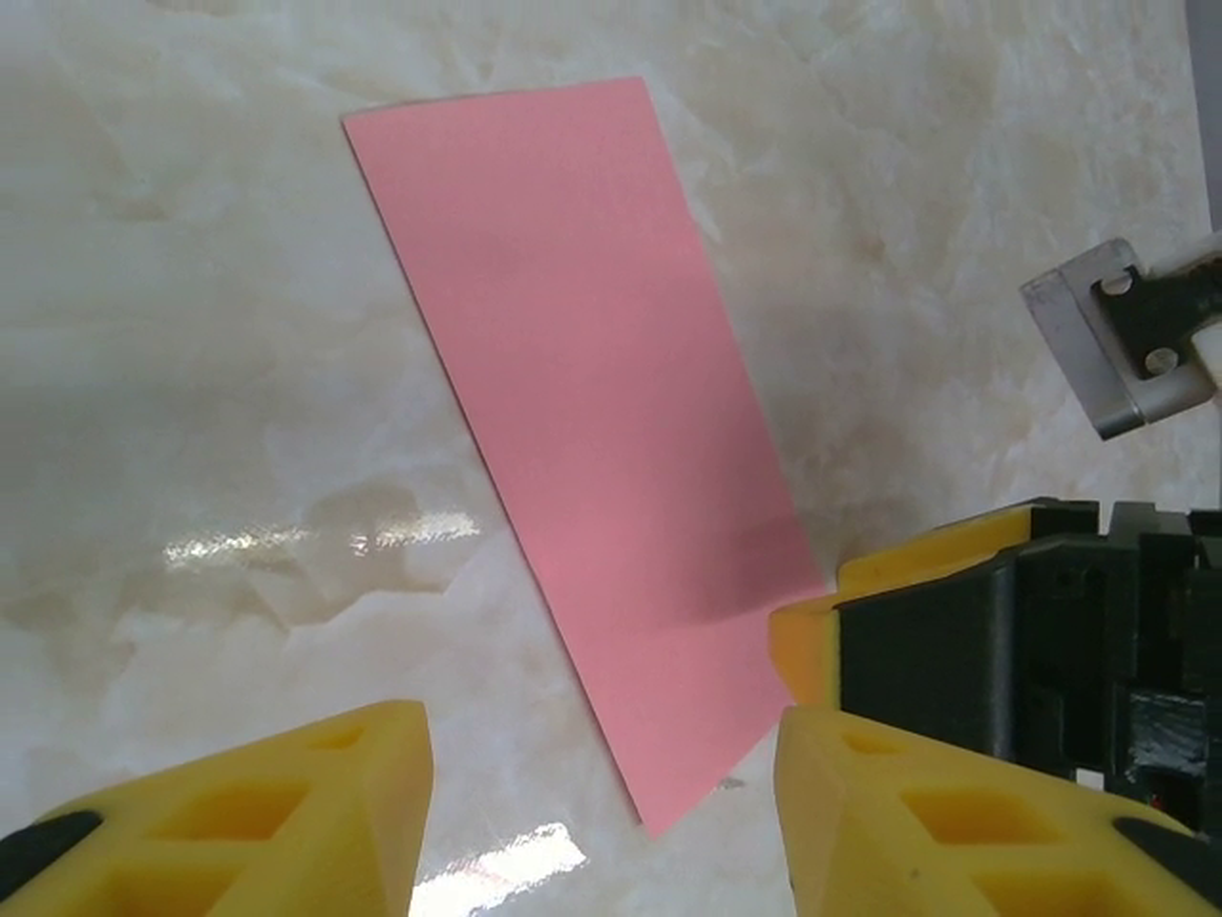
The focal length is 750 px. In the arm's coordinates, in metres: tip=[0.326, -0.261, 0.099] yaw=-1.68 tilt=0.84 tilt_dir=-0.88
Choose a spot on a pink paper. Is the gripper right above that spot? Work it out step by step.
Pink paper: at (545, 237)
Spot straight below the gripper: (360, 658)
Gap right in the picture ≈ 0.044 m
Gap up in the picture ≈ 0.104 m
Picture right, in the arm's axes = (cos(yaw), sin(yaw)) = (cos(-1.68), sin(-1.68)) = (-0.109, -0.994)
Picture up, in the arm's axes = (-sin(yaw), cos(yaw)) = (0.994, -0.109)
Move = gap right × picture right + gap up × picture up = 0.044 × (-0.109, -0.994) + 0.104 × (0.994, -0.109) = (0.099, -0.055) m
Goal = tip + move = (0.326, -0.261) + (0.099, -0.055) = (0.425, -0.316) m
Length of the move = √(0.099² + (-0.055)²) = 0.113 m
Lined up (within 0.02 m)? 0.113 ≥ 0.02, so no
